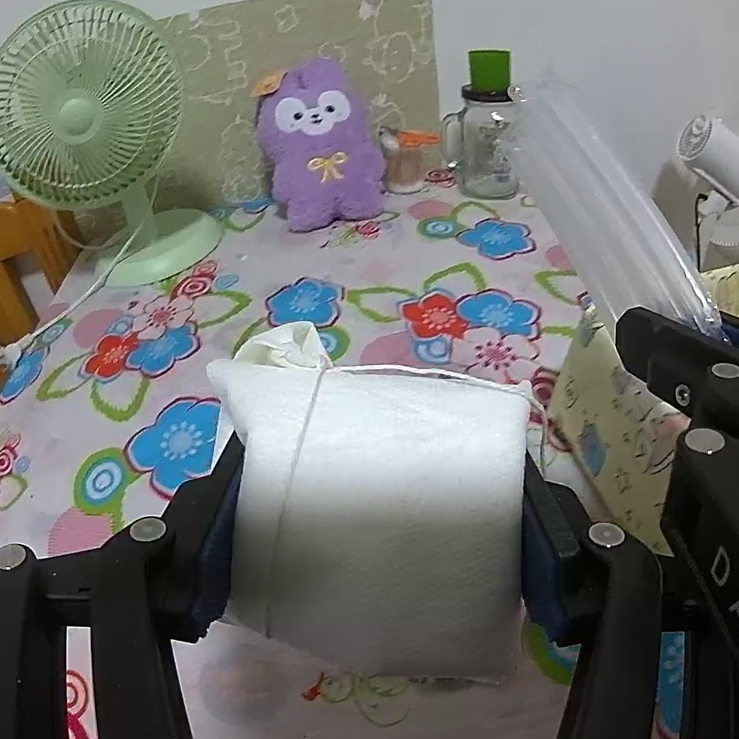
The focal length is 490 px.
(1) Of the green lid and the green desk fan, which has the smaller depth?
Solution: the green desk fan
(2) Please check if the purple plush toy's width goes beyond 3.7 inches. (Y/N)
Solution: Y
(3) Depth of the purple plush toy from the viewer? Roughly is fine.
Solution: 22 inches
